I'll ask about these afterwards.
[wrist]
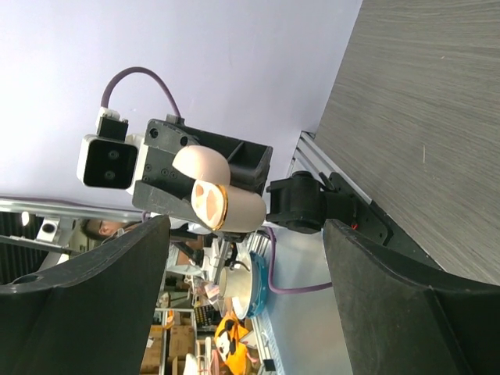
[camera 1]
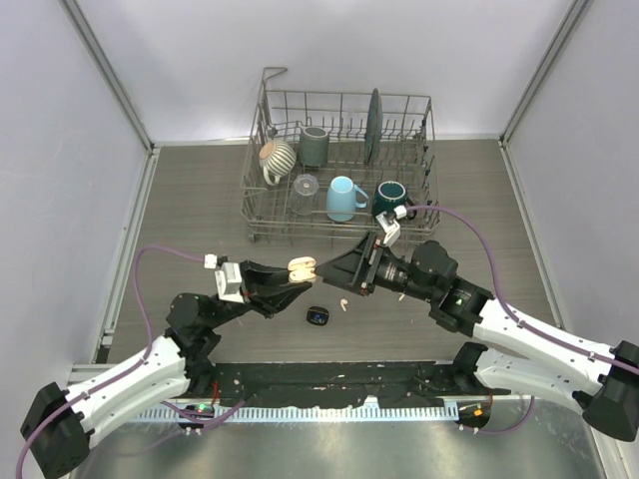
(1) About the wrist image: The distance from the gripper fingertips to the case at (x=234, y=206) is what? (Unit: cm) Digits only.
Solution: 1.1
